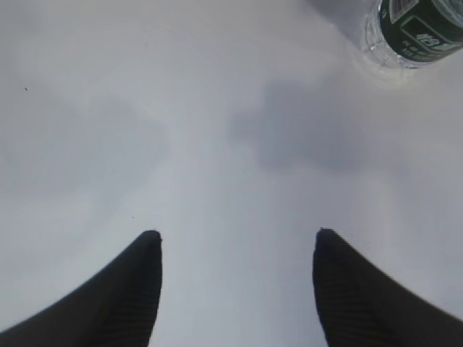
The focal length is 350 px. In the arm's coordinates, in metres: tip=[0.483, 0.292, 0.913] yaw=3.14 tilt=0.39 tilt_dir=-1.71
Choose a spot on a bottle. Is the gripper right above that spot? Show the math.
Bottle: pixel (410, 34)
Going straight down, the gripper lands at: (225, 209)
Error right in the image ≈ 0.107 m
Error up in the image ≈ 0.110 m
Image right, in the arm's axes = (cos(yaw), sin(yaw)) = (cos(3.14), sin(3.14)) = (-1.000, 0.002)
Image up, in the arm's axes = (-sin(yaw), cos(yaw)) = (-0.002, -1.000)
Move = error right × image right + error up × image up = 0.107 × (-1.000, 0.002) + 0.110 × (-0.002, -1.000) = (-0.107, -0.110) m
Target = tip + move = (0.483, 0.292) + (-0.107, -0.110) = (0.376, 0.182) m
Distance to move = √((-0.107)² + (-0.110)²) = 0.153 m
Lined up (within 0.02 m)? 0.153 ≥ 0.02, so no
